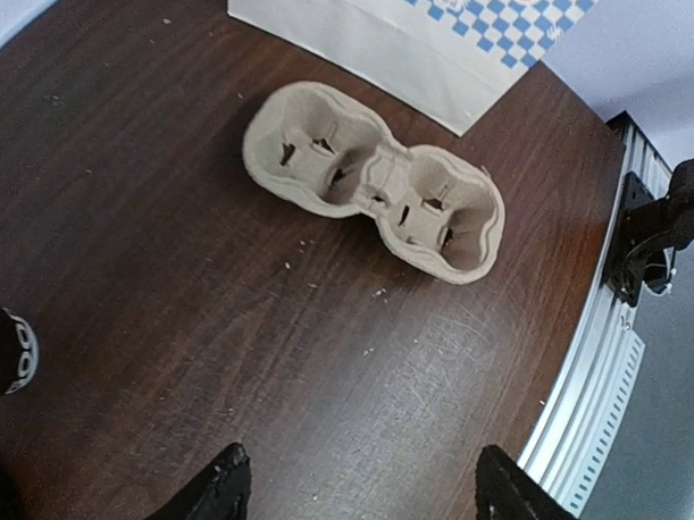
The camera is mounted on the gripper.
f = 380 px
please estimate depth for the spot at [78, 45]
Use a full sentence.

From where the picture was taken, the spot at [78, 45] is about 11.4 in away.

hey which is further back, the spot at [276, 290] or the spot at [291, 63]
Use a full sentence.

Of the spot at [276, 290] and the spot at [291, 63], the one sitting further away is the spot at [291, 63].

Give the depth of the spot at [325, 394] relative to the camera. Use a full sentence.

The camera is separated from the spot at [325, 394] by 10.9 in.

